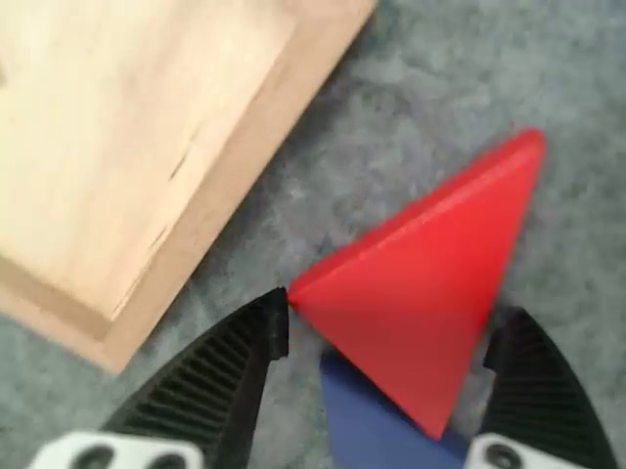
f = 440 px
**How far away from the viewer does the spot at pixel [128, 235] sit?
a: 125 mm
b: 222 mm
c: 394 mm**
a

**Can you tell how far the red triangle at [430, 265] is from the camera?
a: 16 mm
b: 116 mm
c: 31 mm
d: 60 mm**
b

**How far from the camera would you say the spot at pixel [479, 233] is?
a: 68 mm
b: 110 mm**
b

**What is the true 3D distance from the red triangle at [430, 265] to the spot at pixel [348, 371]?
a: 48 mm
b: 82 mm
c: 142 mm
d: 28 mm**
a

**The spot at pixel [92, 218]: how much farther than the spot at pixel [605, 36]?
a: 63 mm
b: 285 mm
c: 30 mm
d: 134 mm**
c

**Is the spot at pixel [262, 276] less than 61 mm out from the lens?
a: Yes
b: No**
b

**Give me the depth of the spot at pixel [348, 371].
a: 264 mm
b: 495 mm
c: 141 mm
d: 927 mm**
c

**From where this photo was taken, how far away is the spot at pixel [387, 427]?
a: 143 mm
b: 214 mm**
a

